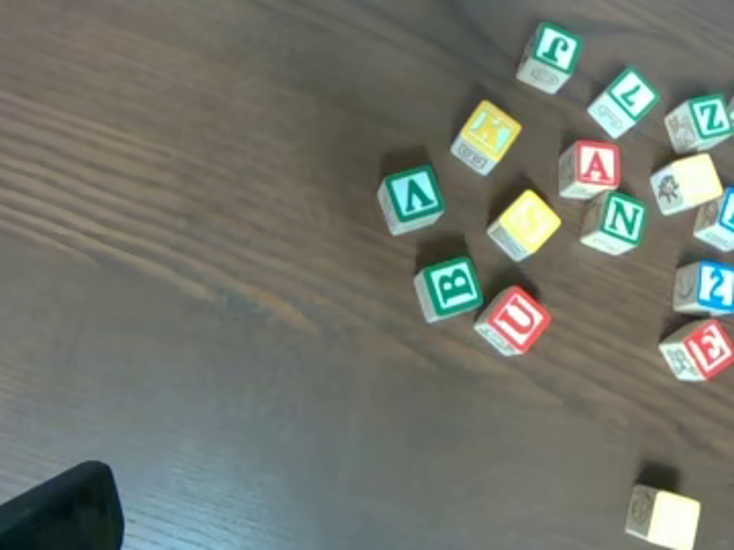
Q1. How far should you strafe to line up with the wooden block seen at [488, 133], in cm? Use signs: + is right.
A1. 3.2

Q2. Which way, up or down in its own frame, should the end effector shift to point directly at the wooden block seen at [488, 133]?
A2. down

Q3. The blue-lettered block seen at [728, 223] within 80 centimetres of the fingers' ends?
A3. yes

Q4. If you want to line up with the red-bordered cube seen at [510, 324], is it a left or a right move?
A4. right

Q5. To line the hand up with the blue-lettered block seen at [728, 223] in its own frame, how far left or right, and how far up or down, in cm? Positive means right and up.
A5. [19.4, -9.4]

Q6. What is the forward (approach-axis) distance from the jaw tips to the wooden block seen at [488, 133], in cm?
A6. 33.8

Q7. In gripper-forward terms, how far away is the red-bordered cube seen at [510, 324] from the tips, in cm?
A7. 26.8

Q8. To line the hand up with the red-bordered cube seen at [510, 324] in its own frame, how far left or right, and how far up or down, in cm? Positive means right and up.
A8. [4.4, -13.2]

